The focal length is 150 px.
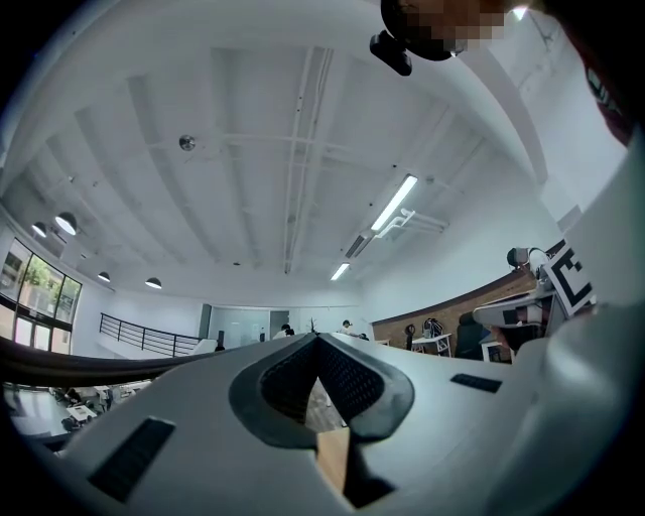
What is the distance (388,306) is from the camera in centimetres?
402.7

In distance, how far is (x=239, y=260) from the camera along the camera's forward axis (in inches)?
190.27

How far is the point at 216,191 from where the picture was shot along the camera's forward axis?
2.441 metres

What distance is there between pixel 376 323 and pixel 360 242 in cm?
328.2

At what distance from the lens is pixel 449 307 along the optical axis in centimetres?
227.4

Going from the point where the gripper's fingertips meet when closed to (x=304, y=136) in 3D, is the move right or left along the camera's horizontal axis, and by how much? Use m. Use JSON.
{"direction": "left", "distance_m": 0.160}

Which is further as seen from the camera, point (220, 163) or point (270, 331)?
point (270, 331)

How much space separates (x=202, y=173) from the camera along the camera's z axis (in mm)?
2062

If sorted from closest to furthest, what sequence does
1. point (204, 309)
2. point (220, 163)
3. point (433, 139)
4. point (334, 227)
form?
point (433, 139) < point (220, 163) < point (334, 227) < point (204, 309)

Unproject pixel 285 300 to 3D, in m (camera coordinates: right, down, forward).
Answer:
(-1.032, 1.458, 4.991)

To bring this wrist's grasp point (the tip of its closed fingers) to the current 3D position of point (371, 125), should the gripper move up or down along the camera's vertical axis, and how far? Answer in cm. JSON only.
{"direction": "up", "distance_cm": 180.4}

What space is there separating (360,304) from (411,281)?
99.47 inches

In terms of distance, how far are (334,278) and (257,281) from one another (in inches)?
103.92

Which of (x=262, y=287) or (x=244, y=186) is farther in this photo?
(x=262, y=287)

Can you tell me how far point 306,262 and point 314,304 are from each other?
4.996 ft

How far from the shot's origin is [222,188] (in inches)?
94.53

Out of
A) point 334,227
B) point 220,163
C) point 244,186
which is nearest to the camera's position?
point 220,163

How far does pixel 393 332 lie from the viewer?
3.796 metres

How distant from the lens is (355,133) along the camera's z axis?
1668 mm

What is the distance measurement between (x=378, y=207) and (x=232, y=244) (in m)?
3.822

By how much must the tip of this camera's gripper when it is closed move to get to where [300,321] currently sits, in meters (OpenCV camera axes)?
(-0.511, 2.063, 4.657)

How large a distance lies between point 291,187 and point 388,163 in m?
1.638

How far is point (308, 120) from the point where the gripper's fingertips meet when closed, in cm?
232.4

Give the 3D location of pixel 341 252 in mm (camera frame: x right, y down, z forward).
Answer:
(732, -165, 4380)

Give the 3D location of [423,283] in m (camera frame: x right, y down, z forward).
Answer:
(2.379, 0.568, 2.914)

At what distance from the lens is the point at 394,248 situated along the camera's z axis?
371.0cm

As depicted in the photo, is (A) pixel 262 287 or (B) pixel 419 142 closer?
(B) pixel 419 142
